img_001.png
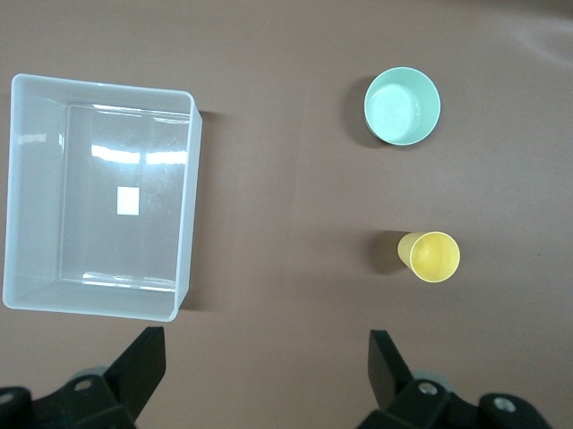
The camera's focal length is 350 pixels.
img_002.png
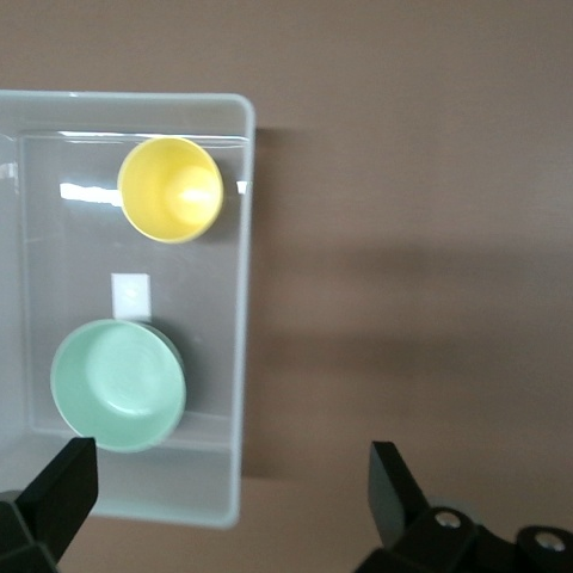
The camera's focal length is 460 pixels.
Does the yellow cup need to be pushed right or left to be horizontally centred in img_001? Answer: Left.
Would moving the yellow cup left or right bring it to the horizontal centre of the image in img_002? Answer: Right.
